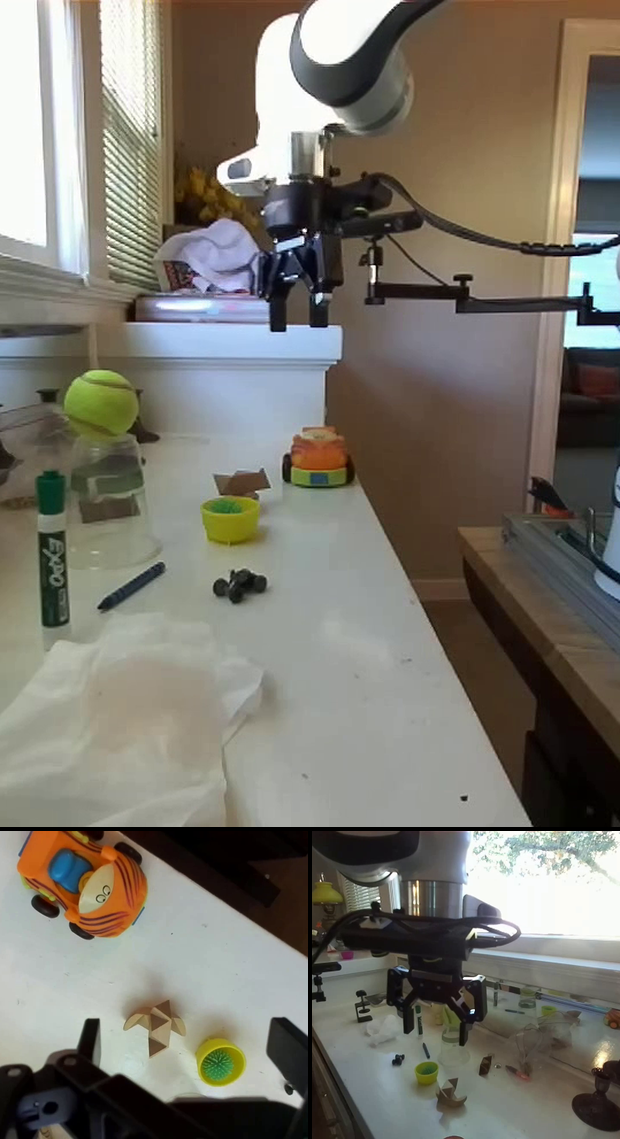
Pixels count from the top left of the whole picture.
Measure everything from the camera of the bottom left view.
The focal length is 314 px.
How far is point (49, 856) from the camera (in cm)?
25.8
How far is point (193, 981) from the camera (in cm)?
36.1
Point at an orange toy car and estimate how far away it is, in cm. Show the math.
Location: (91, 886)
Edges: (17, 869), (144, 900)
Size in the image = √((144 - 17)² + (900 - 869)²) = 131 px
True size ≈ 11.1 cm
Distance = focal length × true size / size in the image = 314 × 11.1 / 131 = 26.6 cm
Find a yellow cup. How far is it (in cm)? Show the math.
Location: (238, 1063)
Edges: (199, 1046), (237, 1079)
Size in the image = √((237 - 199)² + (1079 - 1046)²) = 50 px
True size ≈ 5.7 cm
Distance = focal length × true size / size in the image = 314 × 5.7 / 50 = 35.8 cm
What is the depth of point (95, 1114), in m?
0.10
